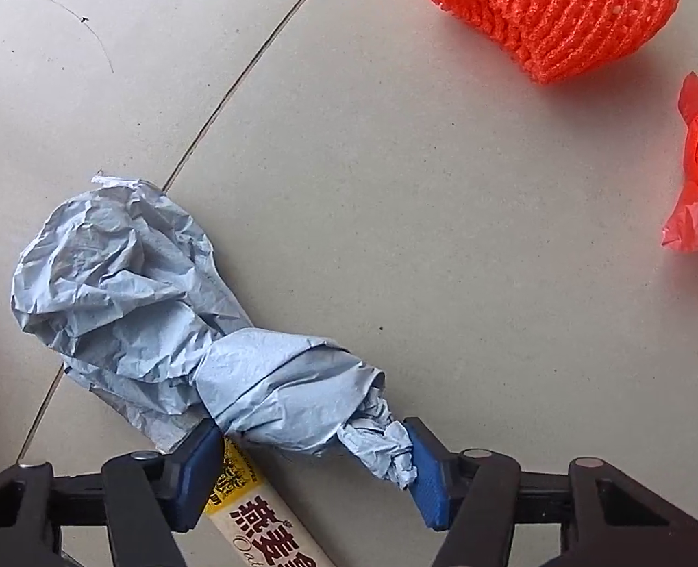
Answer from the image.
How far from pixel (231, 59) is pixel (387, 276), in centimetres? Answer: About 10.8 centimetres.
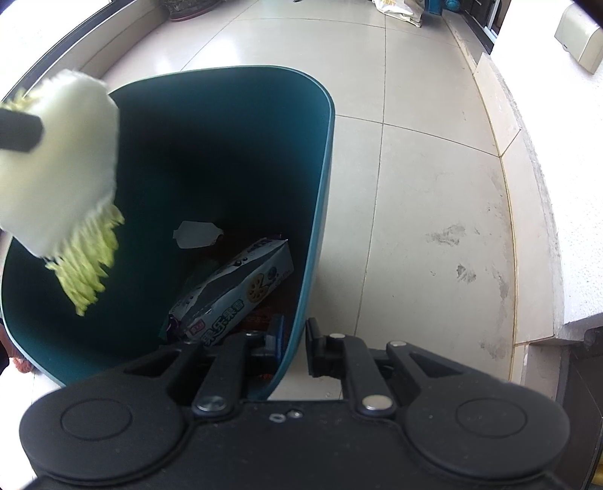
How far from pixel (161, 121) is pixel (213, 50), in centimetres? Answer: About 73.1 centimetres.
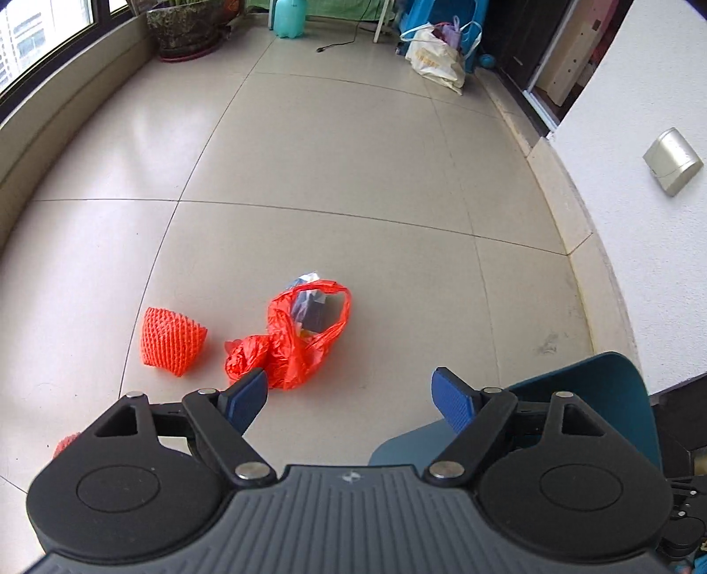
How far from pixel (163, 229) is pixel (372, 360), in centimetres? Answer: About 41.5 centimetres.
